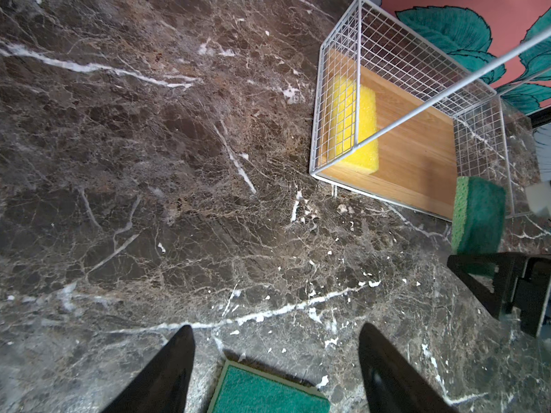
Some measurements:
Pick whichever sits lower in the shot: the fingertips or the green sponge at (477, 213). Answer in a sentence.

The fingertips are lower in the shot.

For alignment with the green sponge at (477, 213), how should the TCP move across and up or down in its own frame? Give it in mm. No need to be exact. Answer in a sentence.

Move the gripper 253 millimetres to the right and 56 millimetres down.

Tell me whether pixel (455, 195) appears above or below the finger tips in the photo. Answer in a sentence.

In the photo, pixel (455, 195) is above the finger tips.

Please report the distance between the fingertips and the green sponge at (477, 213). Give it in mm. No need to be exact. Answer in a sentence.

From the end effector fingertips to the green sponge at (477, 213) it is 323 millimetres.

